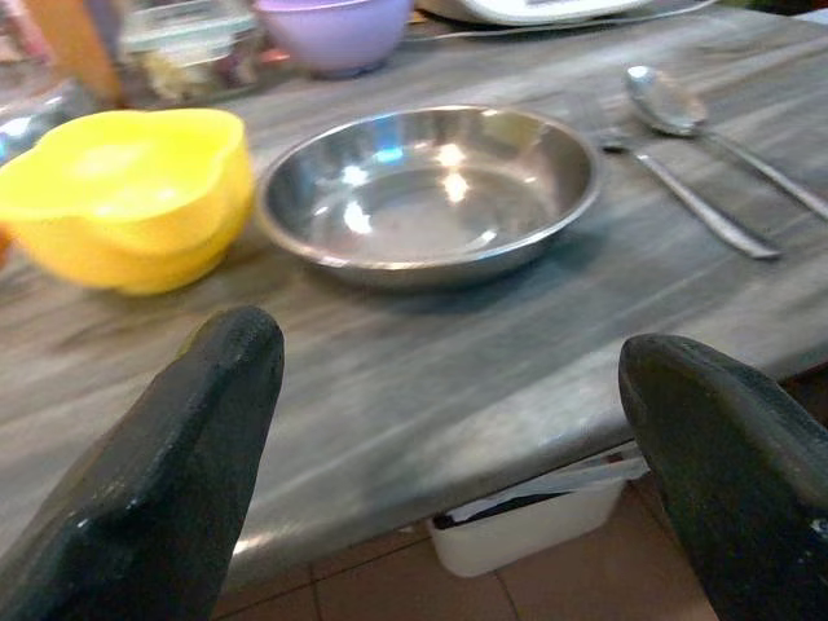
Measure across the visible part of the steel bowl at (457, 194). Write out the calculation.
Actual size ~ 14.4 cm
Endpoints: (260, 214), (601, 180)
Size in the image = sqrt((601 - 260)**2 + (214 - 180)**2) = 343 px
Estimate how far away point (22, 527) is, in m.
0.152
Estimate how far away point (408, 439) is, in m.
0.162
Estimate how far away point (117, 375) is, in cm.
19.6
